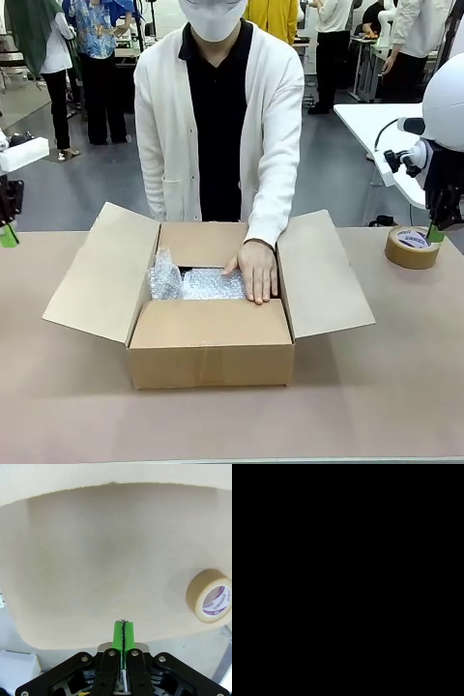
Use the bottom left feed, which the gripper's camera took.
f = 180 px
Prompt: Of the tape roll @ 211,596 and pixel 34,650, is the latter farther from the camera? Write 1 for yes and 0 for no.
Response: 1

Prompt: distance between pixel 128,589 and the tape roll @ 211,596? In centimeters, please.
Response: About 19 centimetres apart.

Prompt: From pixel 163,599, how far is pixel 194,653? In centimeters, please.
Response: Just about 187 centimetres.

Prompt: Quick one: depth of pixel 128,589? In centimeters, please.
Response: Maybe 36 centimetres.

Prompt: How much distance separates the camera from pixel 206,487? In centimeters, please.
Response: About 28 centimetres.

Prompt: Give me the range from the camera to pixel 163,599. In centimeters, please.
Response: I'd estimate 38 centimetres.

